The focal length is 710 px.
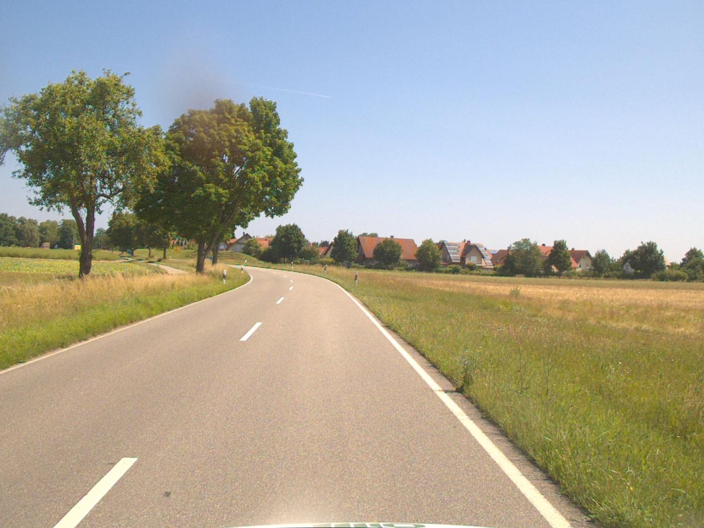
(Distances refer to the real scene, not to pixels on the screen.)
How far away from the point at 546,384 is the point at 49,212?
62.7 ft

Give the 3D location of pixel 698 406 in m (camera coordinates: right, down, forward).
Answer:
(3.32, 1.30, 6.91)

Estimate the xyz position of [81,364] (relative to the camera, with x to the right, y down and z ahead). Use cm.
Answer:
(-400, 142, 1042)

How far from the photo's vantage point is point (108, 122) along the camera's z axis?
2635 centimetres

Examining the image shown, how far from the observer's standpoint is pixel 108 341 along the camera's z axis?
13.3 m

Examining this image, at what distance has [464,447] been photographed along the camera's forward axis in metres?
6.03

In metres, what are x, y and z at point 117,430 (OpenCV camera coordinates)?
(-2.11, 1.43, 6.33)

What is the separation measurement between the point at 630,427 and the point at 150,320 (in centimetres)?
1396

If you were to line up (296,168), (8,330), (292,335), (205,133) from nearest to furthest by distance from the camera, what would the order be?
(8,330) → (292,335) → (205,133) → (296,168)

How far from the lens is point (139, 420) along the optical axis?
6.71 m

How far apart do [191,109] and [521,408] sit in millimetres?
46403

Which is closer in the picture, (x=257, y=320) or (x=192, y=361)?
(x=192, y=361)

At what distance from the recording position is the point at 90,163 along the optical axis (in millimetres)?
23123

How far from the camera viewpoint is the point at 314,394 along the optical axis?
8.19 meters

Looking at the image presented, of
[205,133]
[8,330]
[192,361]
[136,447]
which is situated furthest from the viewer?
[205,133]

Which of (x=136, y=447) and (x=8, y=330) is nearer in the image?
(x=136, y=447)

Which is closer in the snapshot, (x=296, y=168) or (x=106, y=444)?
(x=106, y=444)

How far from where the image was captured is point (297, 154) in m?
50.8

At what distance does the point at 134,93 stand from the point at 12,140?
467cm

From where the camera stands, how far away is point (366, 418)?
7.02 metres

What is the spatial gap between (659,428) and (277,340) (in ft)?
27.0

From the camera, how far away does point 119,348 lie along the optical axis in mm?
12191

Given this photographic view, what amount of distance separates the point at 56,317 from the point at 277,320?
5.26 m
